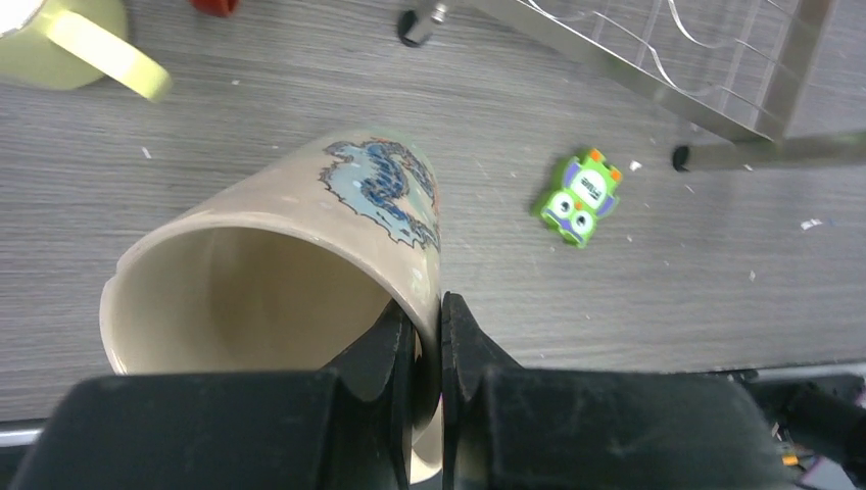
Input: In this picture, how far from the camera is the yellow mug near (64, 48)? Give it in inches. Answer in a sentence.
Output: The distance between the lens and the yellow mug near (64, 48) is 6.8 in.
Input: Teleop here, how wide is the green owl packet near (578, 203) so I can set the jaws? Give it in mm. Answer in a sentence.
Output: The green owl packet near (578, 203) is approximately 55 mm in width.
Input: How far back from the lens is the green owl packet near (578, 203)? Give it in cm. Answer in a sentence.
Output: The green owl packet near (578, 203) sits 34.4 cm from the camera.
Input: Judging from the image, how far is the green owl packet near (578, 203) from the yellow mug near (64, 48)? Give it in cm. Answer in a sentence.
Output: The green owl packet near (578, 203) and the yellow mug near (64, 48) sit about 31.4 cm from each other.
